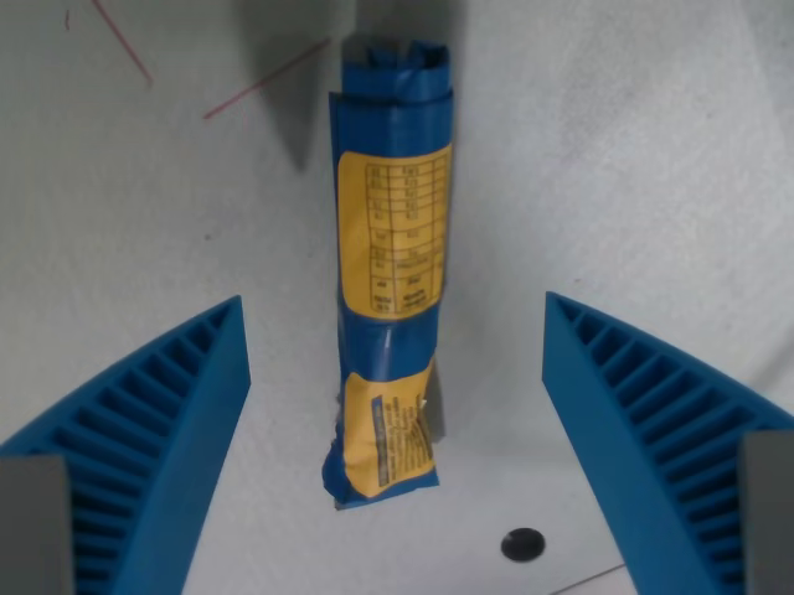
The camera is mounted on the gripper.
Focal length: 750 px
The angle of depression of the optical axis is 64 degrees.
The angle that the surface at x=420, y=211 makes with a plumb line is 65 degrees.
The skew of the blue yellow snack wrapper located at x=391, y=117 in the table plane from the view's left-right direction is 90 degrees.
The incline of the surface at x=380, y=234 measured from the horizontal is 21 degrees.
